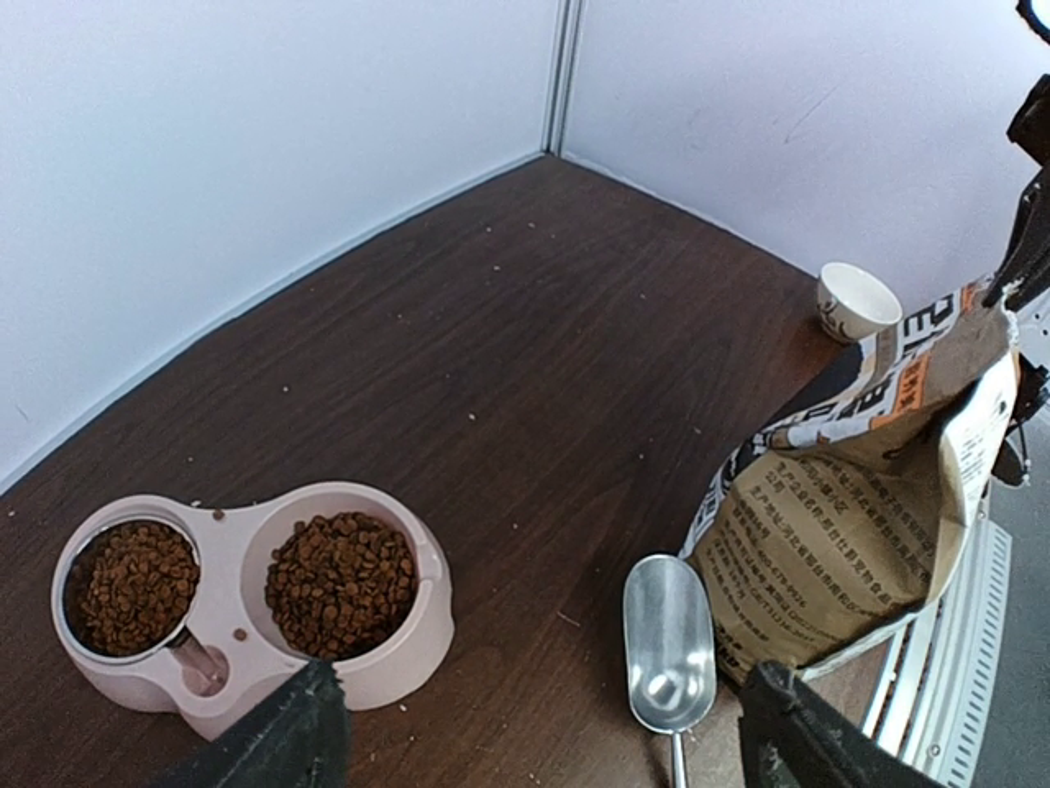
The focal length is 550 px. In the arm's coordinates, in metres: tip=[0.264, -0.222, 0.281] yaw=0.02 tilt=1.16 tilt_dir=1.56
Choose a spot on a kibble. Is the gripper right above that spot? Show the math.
Kibble: at (133, 578)
Going straight down, the gripper lands at: (507, 785)
Gap right in the picture ≈ -0.256 m
Gap up in the picture ≈ 0.085 m
Picture right, in the arm's axes = (cos(yaw), sin(yaw)) = (cos(0.02), sin(0.02)) = (1.000, 0.020)
Picture up, in the arm's axes = (-sin(yaw), cos(yaw)) = (-0.020, 1.000)
Move = gap right × picture right + gap up × picture up = -0.256 × (1.000, 0.020) + 0.085 × (-0.020, 1.000) = (-0.258, 0.080) m
New position = tip + move = (0.264, -0.222) + (-0.258, 0.080) = (0.006, -0.142) m
Distance to move = √((-0.258)² + 0.080²) = 0.270 m
Lined up (within 0.02 m)? 0.270 ≥ 0.02, so no
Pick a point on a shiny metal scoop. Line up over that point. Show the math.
Shiny metal scoop: at (668, 639)
Going straight down, the gripper lands at: (507, 785)
Gap right in the picture ≈ 0.096 m
Gap up in the picture ≈ 0.086 m
Picture right, in the arm's axes = (cos(yaw), sin(yaw)) = (cos(0.02), sin(0.02)) = (1.000, 0.020)
Picture up, in the arm's axes = (-sin(yaw), cos(yaw)) = (-0.020, 1.000)
Move = gap right × picture right + gap up × picture up = 0.096 × (1.000, 0.020) + 0.086 × (-0.020, 1.000) = (0.094, 0.088) m
New position = tip + move = (0.264, -0.222) + (0.094, 0.088) = (0.358, -0.134) m
Distance to move = √(0.094² + 0.088²) = 0.129 m
Lined up already (within 0.02 m)? 0.129 ≥ 0.02, so no
